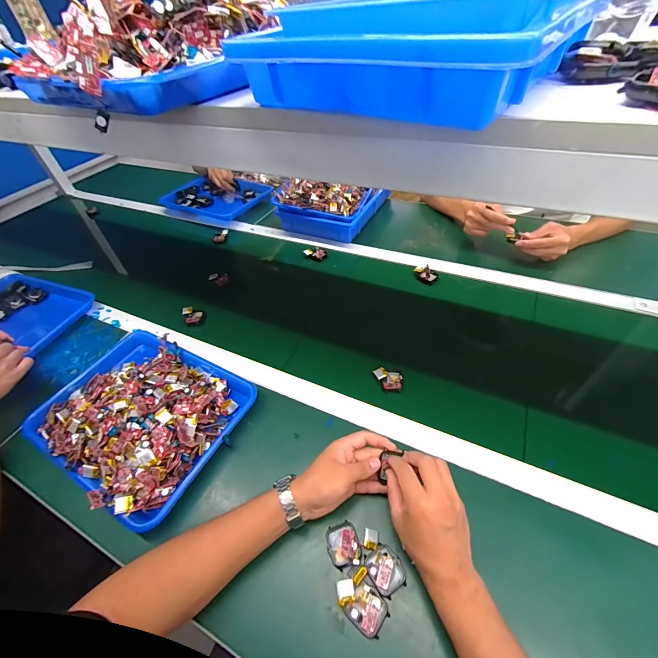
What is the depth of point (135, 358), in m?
0.506
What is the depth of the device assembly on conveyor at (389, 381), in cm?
56.1
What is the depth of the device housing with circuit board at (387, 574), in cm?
38.1
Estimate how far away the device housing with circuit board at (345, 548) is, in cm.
40.0
